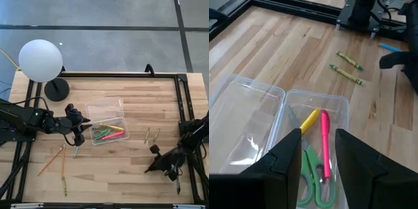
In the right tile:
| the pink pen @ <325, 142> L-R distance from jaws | Right 3.0 cm. |
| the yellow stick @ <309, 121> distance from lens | 38.2 cm. |
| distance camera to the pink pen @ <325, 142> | 35.6 cm. |
